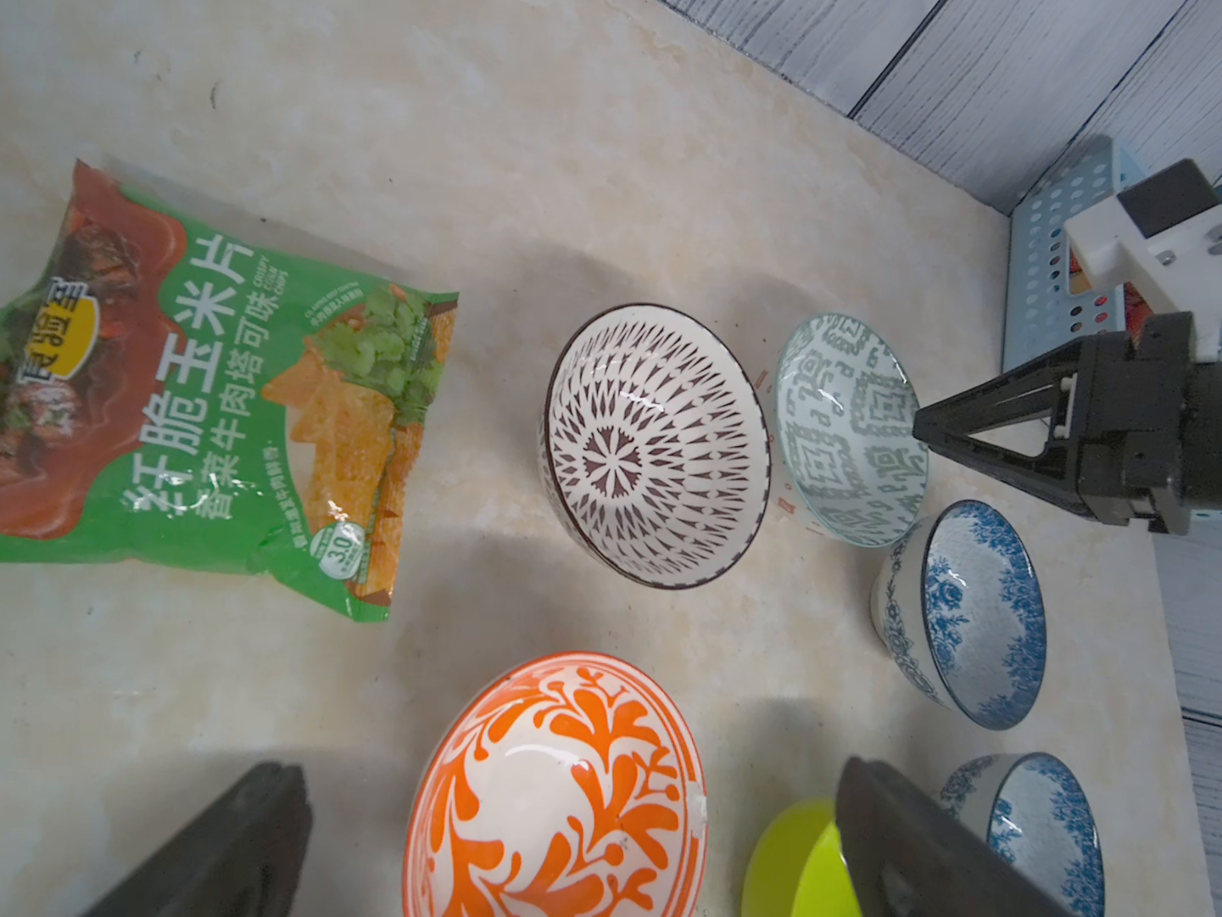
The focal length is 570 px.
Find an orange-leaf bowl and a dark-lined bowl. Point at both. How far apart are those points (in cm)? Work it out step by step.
Orange-leaf bowl: pixel (556, 804), depth ≈ 23.3 cm
Dark-lined bowl: pixel (654, 444), depth ≈ 26.6 cm
Difference across the image ≈ 14.6 cm
Depth difference = 26.6 - 23.3 = 3.3 cm
Total distance = sqrt(difference across the image^2 + depth difference^2) = sqrt(14.6^2 + 3.3^2) = 15.0 cm
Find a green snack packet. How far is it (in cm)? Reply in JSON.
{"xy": [162, 401], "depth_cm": 17.6}
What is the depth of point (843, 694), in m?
0.335
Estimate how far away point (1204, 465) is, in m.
0.214
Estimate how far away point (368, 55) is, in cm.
27.1
